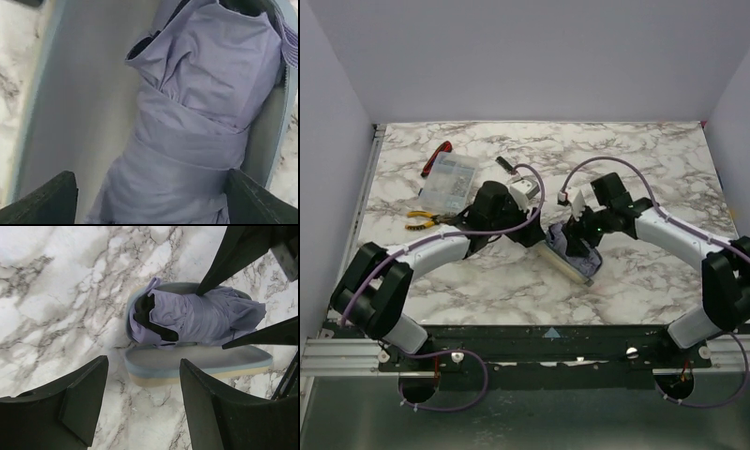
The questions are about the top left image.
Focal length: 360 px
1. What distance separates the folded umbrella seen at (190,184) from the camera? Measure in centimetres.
14.2
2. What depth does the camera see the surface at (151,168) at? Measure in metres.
0.145
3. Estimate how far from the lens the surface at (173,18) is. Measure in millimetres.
138
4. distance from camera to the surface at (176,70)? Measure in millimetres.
139
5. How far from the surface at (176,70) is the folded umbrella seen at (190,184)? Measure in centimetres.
4.5
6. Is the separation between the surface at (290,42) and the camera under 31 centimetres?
Yes.
